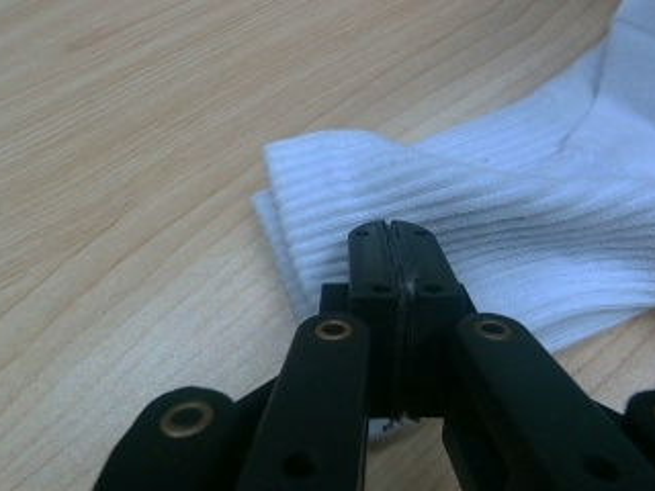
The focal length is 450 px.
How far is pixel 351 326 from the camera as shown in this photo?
71 mm

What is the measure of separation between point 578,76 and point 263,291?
0.123 meters

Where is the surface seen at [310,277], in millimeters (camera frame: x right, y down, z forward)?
(-4, 7, 100)

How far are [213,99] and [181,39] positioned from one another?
0.128ft

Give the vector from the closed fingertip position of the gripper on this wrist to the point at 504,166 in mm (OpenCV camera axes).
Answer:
(33, -29, 3)

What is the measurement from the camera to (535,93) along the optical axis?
0.142 m

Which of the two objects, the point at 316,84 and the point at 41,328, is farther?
the point at 316,84

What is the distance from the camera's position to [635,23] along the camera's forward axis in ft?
0.462

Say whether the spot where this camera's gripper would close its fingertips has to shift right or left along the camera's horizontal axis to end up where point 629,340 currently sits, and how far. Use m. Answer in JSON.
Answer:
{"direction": "right", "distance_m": 0.059}

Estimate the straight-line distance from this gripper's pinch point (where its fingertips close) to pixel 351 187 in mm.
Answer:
26

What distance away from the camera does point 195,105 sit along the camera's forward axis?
0.162 metres

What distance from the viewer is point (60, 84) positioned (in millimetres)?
177

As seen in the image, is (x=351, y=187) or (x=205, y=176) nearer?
(x=351, y=187)

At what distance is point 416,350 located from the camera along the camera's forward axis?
0.076 meters

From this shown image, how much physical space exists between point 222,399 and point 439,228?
2.47 inches

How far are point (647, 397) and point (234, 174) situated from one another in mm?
122

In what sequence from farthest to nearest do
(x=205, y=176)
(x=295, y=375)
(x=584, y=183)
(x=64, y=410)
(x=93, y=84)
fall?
(x=93, y=84) → (x=205, y=176) → (x=64, y=410) → (x=584, y=183) → (x=295, y=375)

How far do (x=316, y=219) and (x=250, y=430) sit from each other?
50mm

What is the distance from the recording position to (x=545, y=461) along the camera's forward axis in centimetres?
4.6

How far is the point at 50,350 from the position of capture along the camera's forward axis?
0.414ft

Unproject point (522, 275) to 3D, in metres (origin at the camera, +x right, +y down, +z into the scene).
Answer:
(0.044, 0.007, 0.098)

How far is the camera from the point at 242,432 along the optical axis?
2.41 inches

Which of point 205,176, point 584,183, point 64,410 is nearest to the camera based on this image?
point 584,183

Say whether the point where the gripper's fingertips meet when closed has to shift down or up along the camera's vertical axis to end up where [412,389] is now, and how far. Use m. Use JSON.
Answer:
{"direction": "down", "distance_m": 0.018}

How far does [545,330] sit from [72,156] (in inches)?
6.25

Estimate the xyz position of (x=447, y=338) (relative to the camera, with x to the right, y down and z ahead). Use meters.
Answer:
(0.020, 0.016, 0.074)
